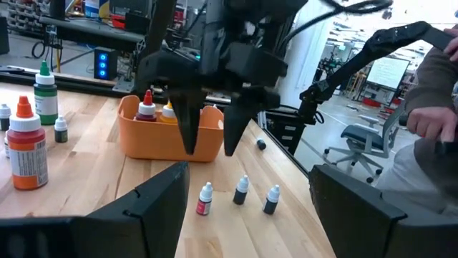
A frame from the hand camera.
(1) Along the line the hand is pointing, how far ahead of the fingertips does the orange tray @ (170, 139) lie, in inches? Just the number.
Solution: 11.6
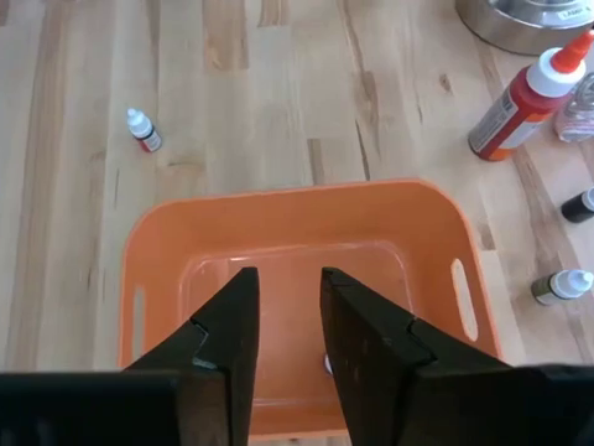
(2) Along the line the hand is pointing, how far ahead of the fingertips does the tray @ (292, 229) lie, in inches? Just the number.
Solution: 6.8
